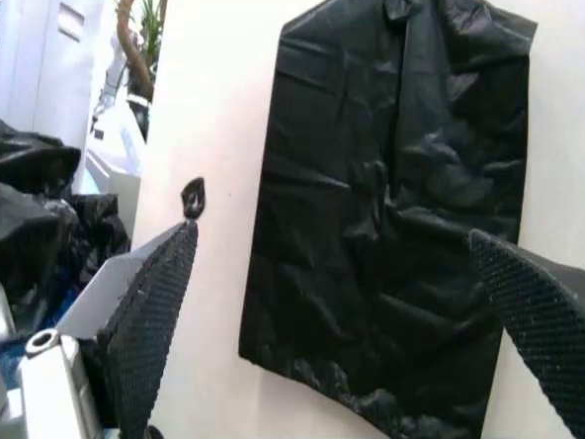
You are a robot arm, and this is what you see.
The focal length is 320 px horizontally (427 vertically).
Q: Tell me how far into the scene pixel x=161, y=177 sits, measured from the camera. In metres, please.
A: 0.699 m
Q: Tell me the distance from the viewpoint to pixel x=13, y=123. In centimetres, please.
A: 103.8 cm
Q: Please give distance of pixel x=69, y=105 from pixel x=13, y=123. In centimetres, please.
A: 17.8 cm
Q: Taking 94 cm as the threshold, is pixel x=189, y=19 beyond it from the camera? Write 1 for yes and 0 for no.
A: 0
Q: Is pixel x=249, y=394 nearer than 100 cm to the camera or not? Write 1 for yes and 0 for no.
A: 1
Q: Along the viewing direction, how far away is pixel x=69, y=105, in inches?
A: 45.9 in
